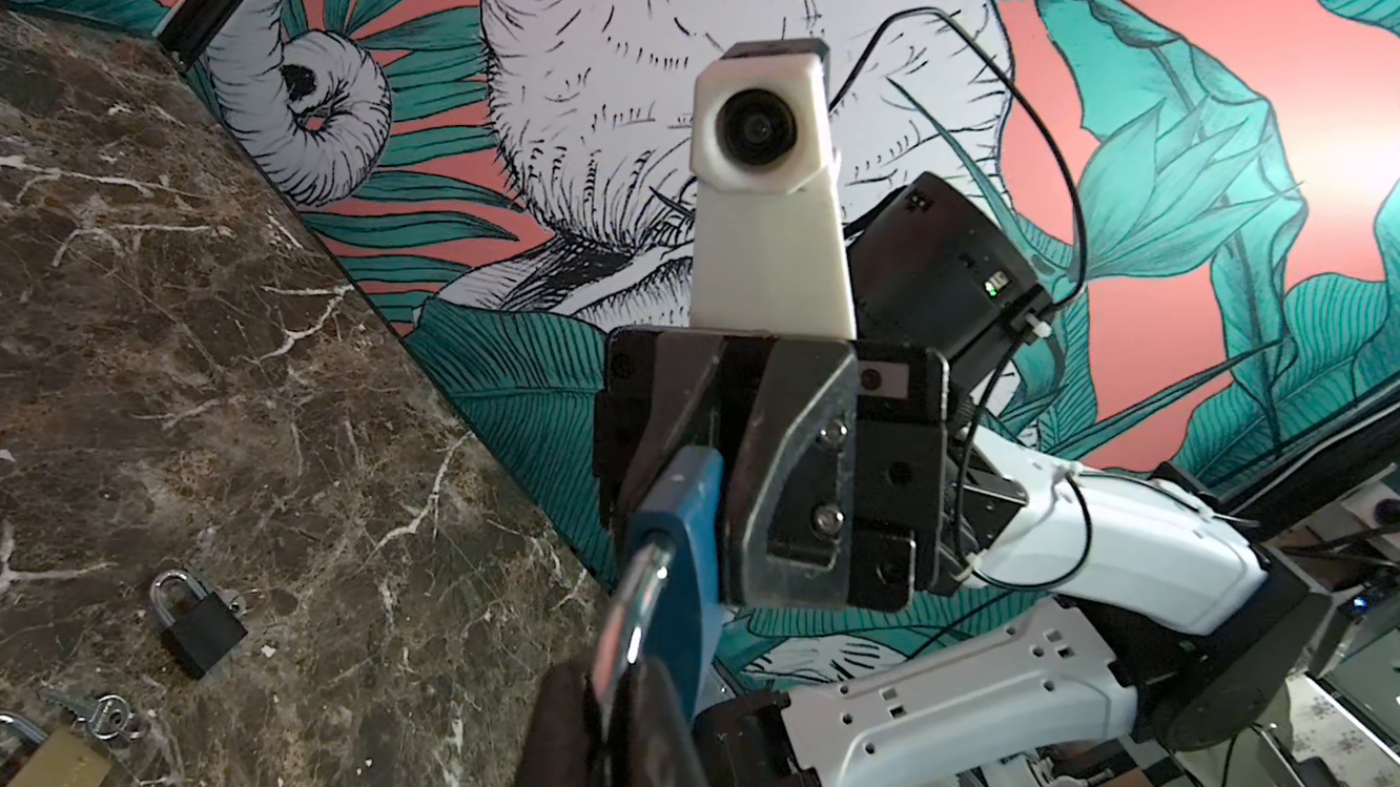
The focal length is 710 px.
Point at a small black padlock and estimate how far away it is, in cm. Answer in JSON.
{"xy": [201, 630], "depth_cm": 35.2}
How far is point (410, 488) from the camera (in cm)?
56.3
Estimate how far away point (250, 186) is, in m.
0.662
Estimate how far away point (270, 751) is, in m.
0.351
